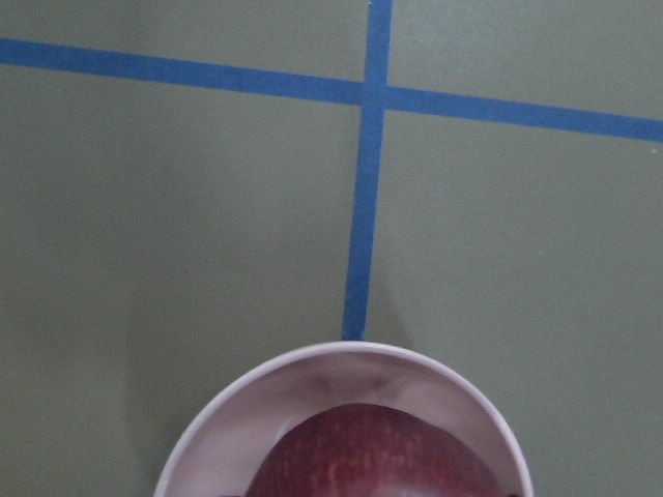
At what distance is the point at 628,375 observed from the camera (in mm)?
216

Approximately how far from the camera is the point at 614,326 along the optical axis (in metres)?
0.215

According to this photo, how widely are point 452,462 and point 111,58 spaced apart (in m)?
0.191

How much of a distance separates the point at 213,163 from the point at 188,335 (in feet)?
0.231

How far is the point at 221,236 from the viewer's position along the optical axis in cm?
19.4

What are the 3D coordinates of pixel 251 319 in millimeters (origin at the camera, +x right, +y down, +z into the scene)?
(-33, 28, 196)

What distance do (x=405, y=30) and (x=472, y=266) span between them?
104mm

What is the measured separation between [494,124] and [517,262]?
60 millimetres

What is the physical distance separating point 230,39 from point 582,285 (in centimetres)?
18.3

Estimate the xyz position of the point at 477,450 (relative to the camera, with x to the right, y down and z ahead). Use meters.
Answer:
(0.054, 0.074, 0.177)

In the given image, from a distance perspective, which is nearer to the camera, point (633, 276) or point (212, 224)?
point (212, 224)

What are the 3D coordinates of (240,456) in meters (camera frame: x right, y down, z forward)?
(-0.033, 0.076, 0.177)

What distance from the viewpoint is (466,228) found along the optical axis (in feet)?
0.676

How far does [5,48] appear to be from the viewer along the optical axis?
0.183 m

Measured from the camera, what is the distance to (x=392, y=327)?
203 millimetres

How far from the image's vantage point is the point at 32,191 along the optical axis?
0.609ft

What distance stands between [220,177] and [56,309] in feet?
0.268

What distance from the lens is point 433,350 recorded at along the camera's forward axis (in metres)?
0.205

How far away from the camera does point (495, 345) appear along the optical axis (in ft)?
0.684

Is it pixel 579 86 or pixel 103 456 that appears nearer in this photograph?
pixel 103 456
